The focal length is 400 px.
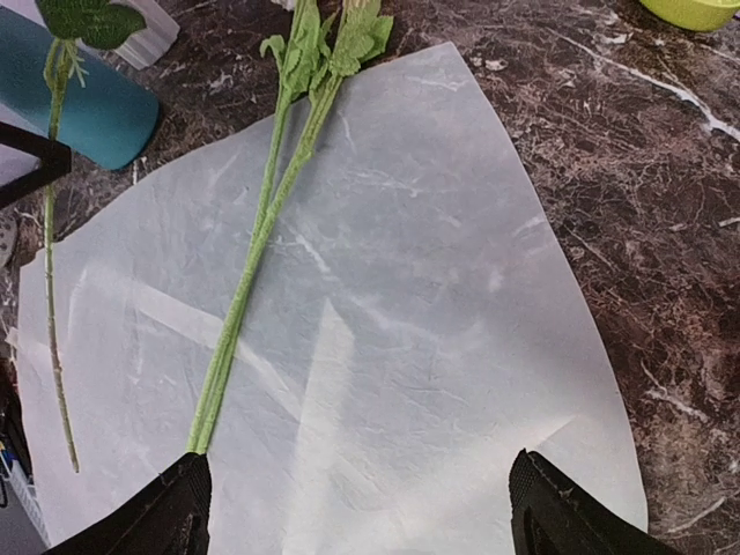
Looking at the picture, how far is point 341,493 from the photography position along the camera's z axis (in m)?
0.22

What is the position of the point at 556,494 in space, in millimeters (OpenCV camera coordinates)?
(42, 46, 68)

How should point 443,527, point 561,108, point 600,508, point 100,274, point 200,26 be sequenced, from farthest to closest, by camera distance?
point 200,26 → point 100,274 → point 561,108 → point 443,527 → point 600,508

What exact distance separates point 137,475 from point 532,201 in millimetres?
373

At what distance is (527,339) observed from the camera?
0.20 meters

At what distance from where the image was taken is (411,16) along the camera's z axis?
0.949ft

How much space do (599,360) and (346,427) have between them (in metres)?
0.15

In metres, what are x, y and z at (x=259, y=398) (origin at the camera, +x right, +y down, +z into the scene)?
(-0.067, 0.080, 0.252)

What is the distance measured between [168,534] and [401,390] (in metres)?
0.17

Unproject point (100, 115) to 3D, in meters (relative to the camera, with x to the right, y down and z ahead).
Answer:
(-0.251, -0.158, 0.305)

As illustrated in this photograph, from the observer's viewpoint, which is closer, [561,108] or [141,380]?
[561,108]

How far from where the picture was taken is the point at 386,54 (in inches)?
11.26

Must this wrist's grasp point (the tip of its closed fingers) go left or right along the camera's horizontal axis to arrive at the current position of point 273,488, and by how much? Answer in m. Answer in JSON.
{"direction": "left", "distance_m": 0.057}

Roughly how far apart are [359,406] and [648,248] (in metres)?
0.20

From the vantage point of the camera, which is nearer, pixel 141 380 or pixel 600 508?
pixel 600 508

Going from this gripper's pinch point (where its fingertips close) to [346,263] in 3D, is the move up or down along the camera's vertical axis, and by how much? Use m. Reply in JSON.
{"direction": "up", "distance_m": 0.062}

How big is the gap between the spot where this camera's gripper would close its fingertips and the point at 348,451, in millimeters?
138

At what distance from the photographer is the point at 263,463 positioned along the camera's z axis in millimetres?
240

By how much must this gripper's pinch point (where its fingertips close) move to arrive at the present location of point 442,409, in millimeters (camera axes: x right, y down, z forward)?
(46, 21, 116)

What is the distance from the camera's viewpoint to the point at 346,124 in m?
0.28

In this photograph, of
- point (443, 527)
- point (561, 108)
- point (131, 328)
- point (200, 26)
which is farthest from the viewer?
point (200, 26)

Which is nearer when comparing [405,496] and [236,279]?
[405,496]

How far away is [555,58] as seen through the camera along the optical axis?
23.8cm

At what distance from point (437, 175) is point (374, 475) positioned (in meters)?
0.19

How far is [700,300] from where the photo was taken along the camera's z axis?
174mm

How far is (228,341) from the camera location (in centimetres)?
26.7

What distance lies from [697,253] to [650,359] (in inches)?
2.88
